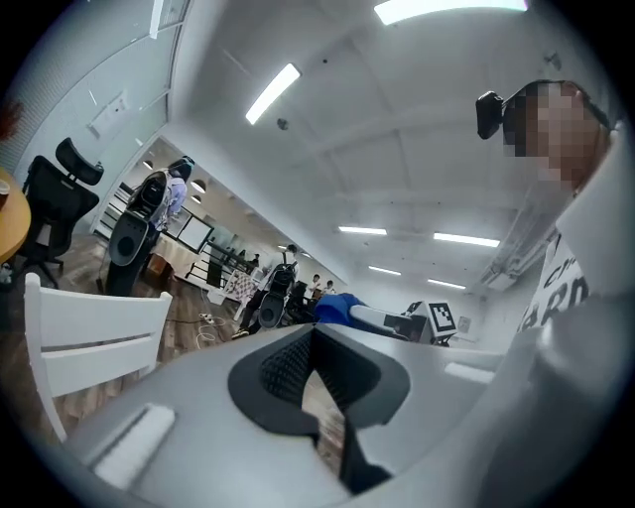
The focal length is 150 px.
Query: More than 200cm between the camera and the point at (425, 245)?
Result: Yes.
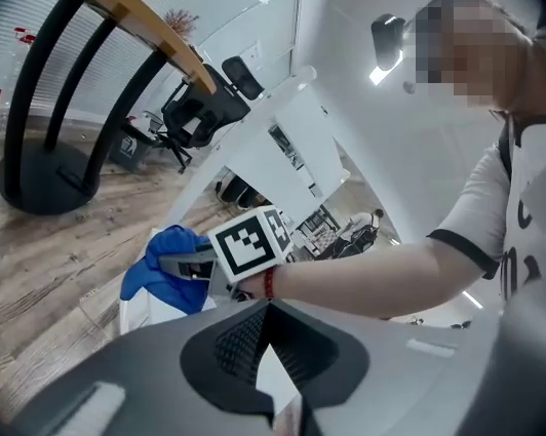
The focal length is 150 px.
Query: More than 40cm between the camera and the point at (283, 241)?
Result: No.
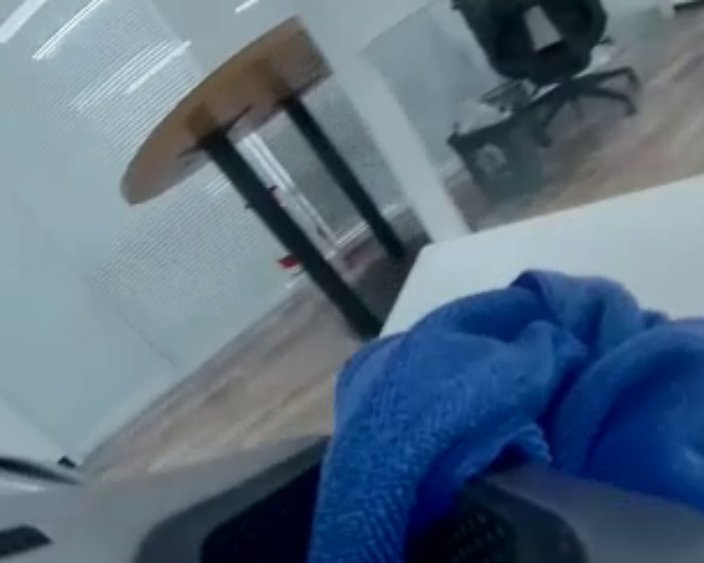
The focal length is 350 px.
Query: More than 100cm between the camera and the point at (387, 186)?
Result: Yes.
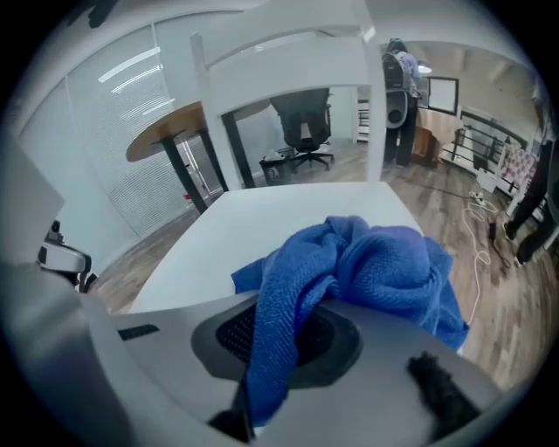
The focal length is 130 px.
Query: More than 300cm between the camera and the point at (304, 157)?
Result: No.
